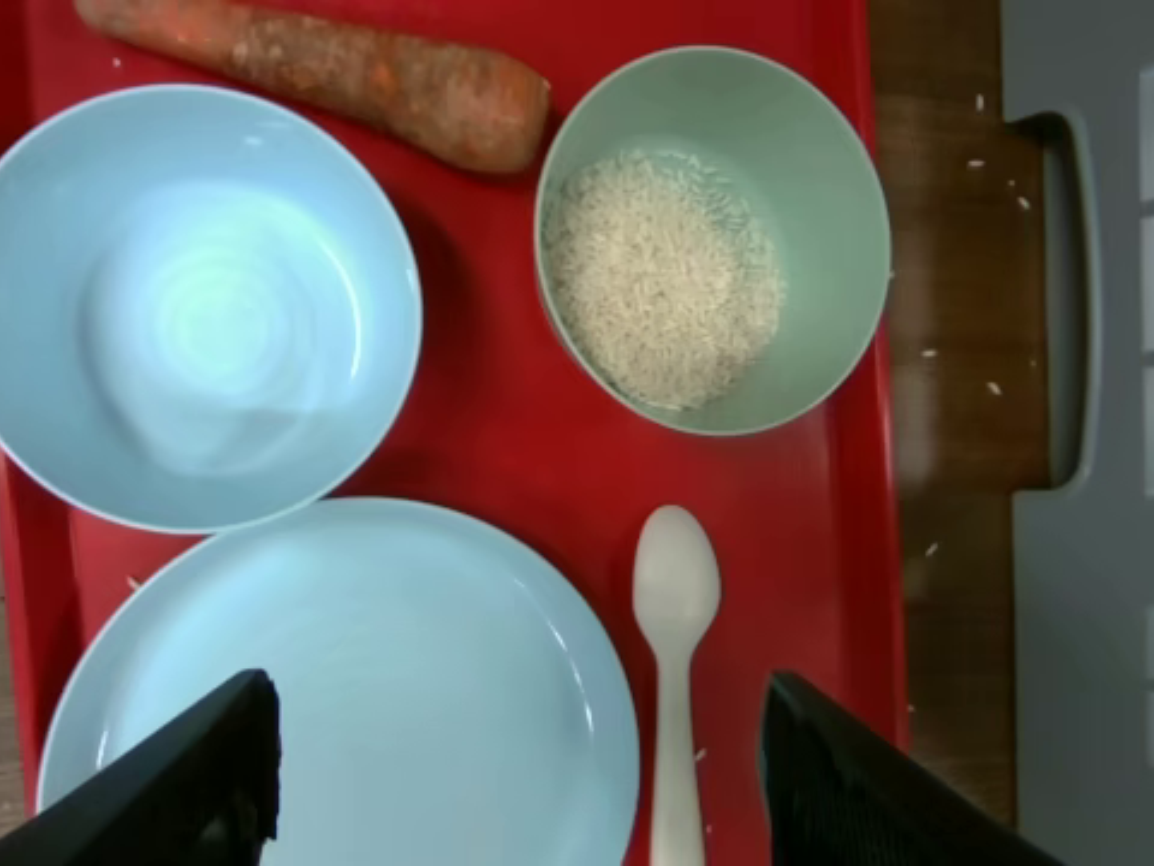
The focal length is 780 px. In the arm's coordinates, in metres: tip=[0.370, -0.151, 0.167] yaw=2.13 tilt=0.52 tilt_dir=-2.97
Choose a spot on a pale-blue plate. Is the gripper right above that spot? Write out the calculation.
Pale-blue plate: pixel (424, 638)
Where the gripper would land: (415, 544)
Offset right in the image ≈ 0.004 m
Offset up in the image ≈ -0.033 m
Image right, in the arm's axes = (cos(yaw), sin(yaw)) = (cos(2.13), sin(2.13)) = (-0.531, 0.848)
Image up, in the arm's axes = (-sin(yaw), cos(yaw)) = (-0.848, -0.531)
Move = offset right × image right + offset up × image up = 0.004 × (-0.531, 0.848) + (-0.033) × (-0.848, -0.531) = (0.026, 0.021) m
Goal = tip + move = (0.370, -0.151) + (0.026, 0.021) = (0.396, -0.130) m
Length of the move = √(0.026² + 0.021²) = 0.033 m
Lined up (within 0.02 m)? 0.033 ≥ 0.02, so no
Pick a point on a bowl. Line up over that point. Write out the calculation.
Bowl: pixel (183, 304)
Where the gripper would land: (415, 544)
Offset right in the image ≈ -0.074 m
Offset up in the image ≈ 0.077 m
Image right, in the arm's axes = (cos(yaw), sin(yaw)) = (cos(2.13), sin(2.13)) = (-0.531, 0.848)
Image up, in the arm's axes = (-sin(yaw), cos(yaw)) = (-0.848, -0.531)
Move = offset right × image right + offset up × image up = -0.074 × (-0.531, 0.848) + 0.077 × (-0.848, -0.531) = (-0.026, -0.104) m
Goal = tip + move = (0.370, -0.151) + (-0.026, -0.104) = (0.344, -0.255) m
Length of the move = √((-0.026)² + (-0.104)²) = 0.107 m
Lined up to begin with (within 0.02 m)? 0.107 ≥ 0.02, so no
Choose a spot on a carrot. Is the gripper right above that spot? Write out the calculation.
Carrot: pixel (441, 92)
Where the gripper would land: (415, 544)
Offset right in the image ≈ 0.004 m
Offset up in the image ≈ 0.138 m
Image right, in the arm's axes = (cos(yaw), sin(yaw)) = (cos(2.13), sin(2.13)) = (-0.531, 0.848)
Image up, in the arm's axes = (-sin(yaw), cos(yaw)) = (-0.848, -0.531)
Move = offset right × image right + offset up × image up = 0.004 × (-0.531, 0.848) + 0.138 × (-0.848, -0.531) = (-0.119, -0.070) m
Goal = tip + move = (0.370, -0.151) + (-0.119, -0.070) = (0.251, -0.221) m
Length of the move = √((-0.119)² + (-0.070)²) = 0.138 m
Lined up (within 0.02 m)? 0.138 ≥ 0.02, so no
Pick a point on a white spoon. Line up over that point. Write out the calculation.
White spoon: pixel (676, 590)
Where the gripper would land: (415, 544)
Offset right in the image ≈ 0.094 m
Offset up in the image ≈ -0.019 m
Image right, in the arm's axes = (cos(yaw), sin(yaw)) = (cos(2.13), sin(2.13)) = (-0.531, 0.848)
Image up, in the arm's axes = (-sin(yaw), cos(yaw)) = (-0.848, -0.531)
Move = offset right × image right + offset up × image up = 0.094 × (-0.531, 0.848) + (-0.019) × (-0.848, -0.531) = (-0.034, 0.090) m
Goal = tip + move = (0.370, -0.151) + (-0.034, 0.090) = (0.336, -0.061) m
Length of the move = √((-0.034)² + 0.090²) = 0.096 m
Lined up to begin with (within 0.02 m)? 0.096 ≥ 0.02, so no
